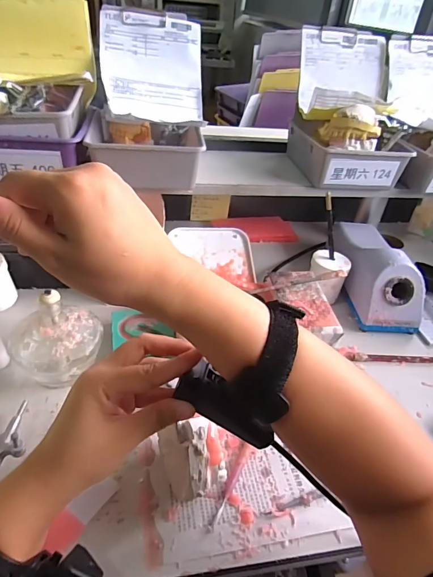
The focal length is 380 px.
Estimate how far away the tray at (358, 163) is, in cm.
61.5
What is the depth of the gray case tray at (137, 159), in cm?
54.6
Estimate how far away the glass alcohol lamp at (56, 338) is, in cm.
40.0
